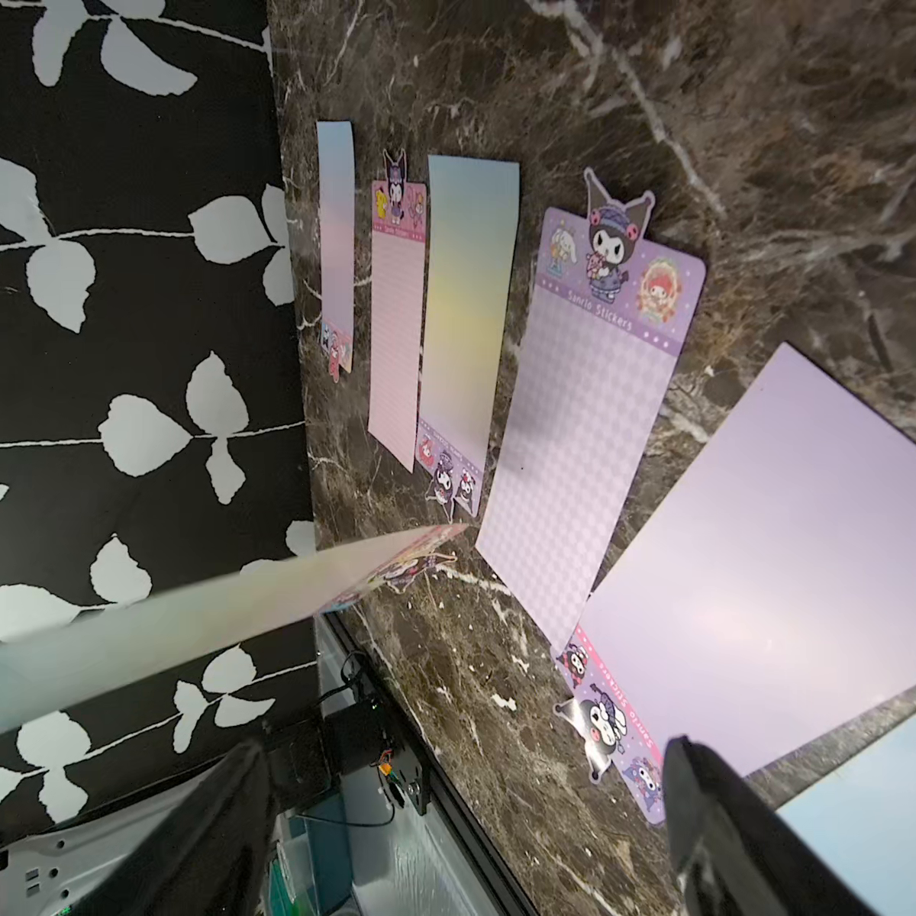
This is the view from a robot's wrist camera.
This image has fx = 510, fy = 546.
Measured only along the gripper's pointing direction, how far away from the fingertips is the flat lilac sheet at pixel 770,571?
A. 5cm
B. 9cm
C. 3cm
B. 9cm
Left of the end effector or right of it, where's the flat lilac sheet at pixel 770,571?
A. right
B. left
A. right
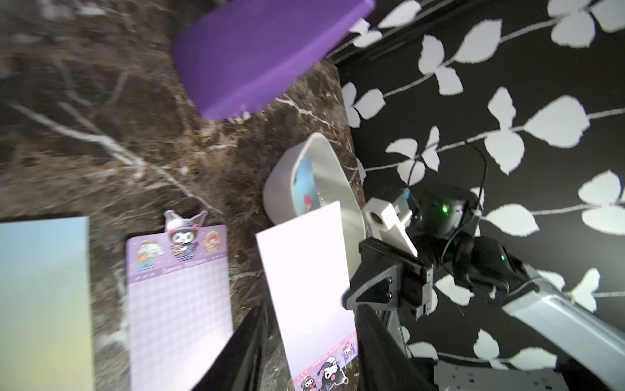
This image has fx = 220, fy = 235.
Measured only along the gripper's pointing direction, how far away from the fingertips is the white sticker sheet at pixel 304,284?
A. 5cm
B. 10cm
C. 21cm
B. 10cm
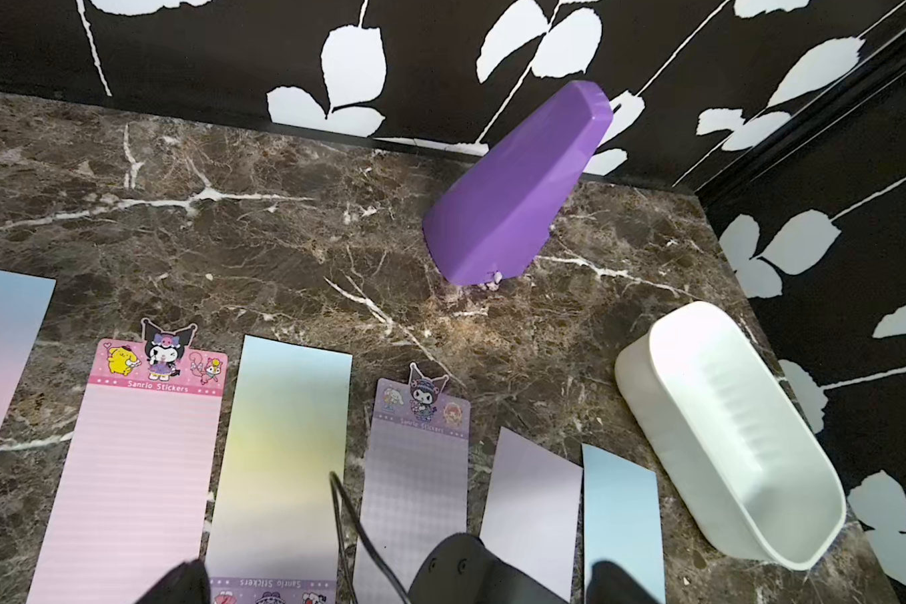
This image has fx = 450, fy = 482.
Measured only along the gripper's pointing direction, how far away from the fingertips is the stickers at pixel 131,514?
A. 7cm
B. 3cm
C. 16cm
C. 16cm
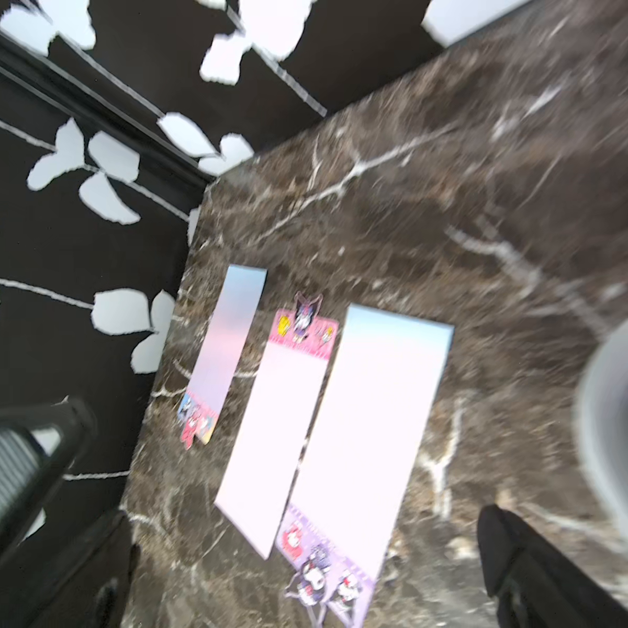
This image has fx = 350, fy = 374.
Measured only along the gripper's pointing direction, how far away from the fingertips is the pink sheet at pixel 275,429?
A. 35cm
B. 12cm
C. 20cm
C. 20cm
